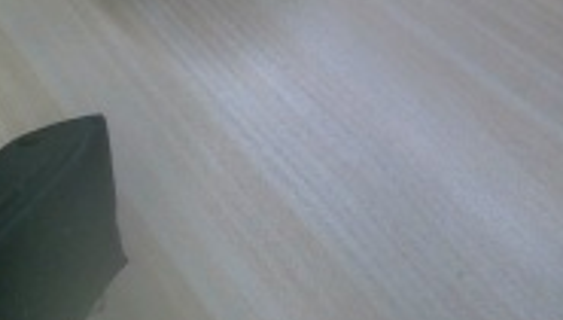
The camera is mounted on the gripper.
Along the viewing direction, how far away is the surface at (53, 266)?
8.2cm
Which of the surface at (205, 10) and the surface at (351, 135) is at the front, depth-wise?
The surface at (351, 135)
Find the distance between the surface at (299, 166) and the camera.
16.1cm
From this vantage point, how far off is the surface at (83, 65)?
18.7cm
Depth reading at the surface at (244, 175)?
16.3cm
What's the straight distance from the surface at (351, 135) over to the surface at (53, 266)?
9.1cm
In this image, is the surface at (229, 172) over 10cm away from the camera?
Yes
